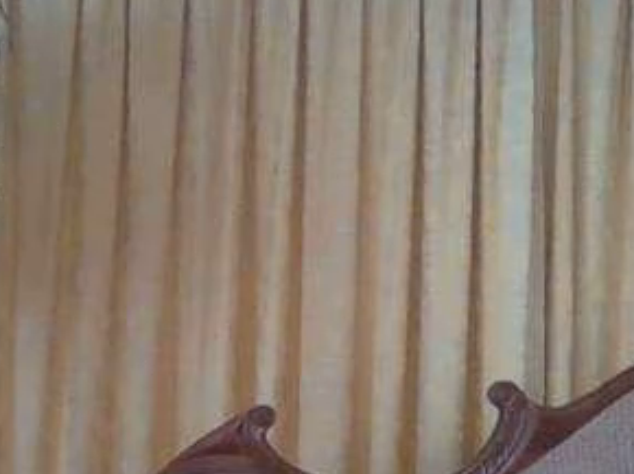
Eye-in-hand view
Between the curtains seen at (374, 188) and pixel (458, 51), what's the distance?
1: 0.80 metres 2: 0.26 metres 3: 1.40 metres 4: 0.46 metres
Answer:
4
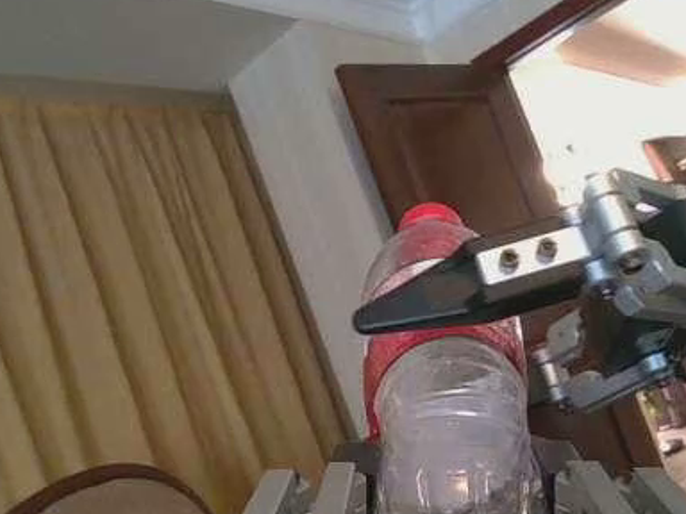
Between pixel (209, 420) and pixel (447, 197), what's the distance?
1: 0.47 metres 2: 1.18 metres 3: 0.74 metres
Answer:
2
